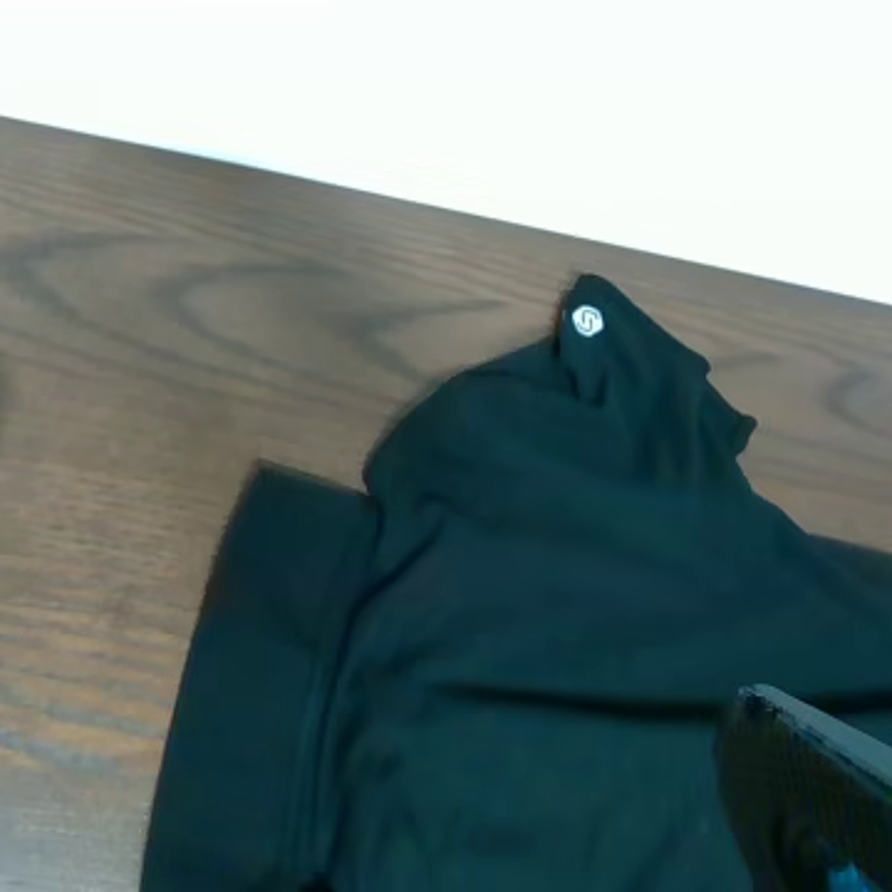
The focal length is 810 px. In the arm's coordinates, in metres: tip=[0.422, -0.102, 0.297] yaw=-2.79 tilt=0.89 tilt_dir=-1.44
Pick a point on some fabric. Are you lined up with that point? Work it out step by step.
Fabric: pixel (489, 630)
Going straight down, the gripper lands at: (169, 774)
Gap right in the image: about 0.160 m
Gap up in the image: about 0.072 m
Image right, in the arm's axes = (cos(yaw), sin(yaw)) = (cos(-2.79), sin(-2.79)) = (-0.939, -0.344)
Image up, in the arm's axes = (-sin(yaw), cos(yaw)) = (0.344, -0.939)
Move = gap right * image right + gap up * image up = 0.160 * (-0.939, -0.344) + 0.072 * (0.344, -0.939) = (-0.125, -0.123) m
New position = tip + move = (0.422, -0.102) + (-0.125, -0.123) = (0.297, -0.225) m
Distance to move = sqrt((-0.125)^2 + (-0.123)^2) = 0.175 m
Lined up (within 0.02 m)? 0.175 >= 0.02, so no
